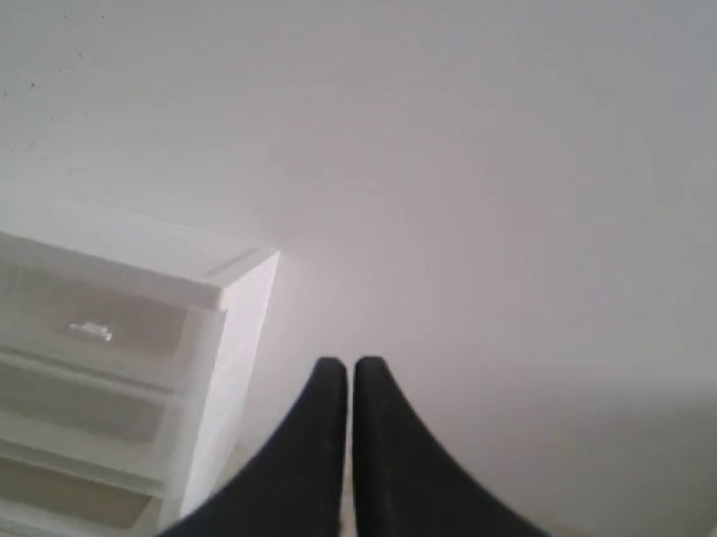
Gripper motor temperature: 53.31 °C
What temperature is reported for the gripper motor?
53.31 °C
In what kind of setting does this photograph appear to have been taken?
Indoors, in a dimly lit room.
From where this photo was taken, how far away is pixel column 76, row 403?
46.9 centimeters
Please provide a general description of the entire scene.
A white unit with several horizontal tiers stands at the left, and a small pale object is visible in its upper section. A largely bare, pale wall fills most of the view, with a few dark specks at the upper left. Two dark gripper fingers extend upward from the bottom edge, close together.
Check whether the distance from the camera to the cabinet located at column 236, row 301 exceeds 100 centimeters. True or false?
false
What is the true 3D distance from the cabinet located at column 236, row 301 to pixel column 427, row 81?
31.3 centimeters
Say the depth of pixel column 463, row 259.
65.8 centimeters
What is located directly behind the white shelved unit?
A plain, pale wall.
